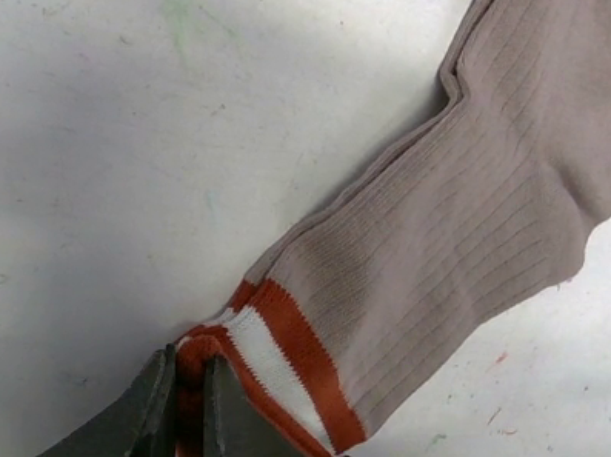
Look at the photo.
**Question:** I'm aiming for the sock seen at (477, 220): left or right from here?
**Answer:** The sock seen at (477, 220)? right.

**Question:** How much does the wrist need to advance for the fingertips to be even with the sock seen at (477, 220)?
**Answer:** It's 2.4 inches.

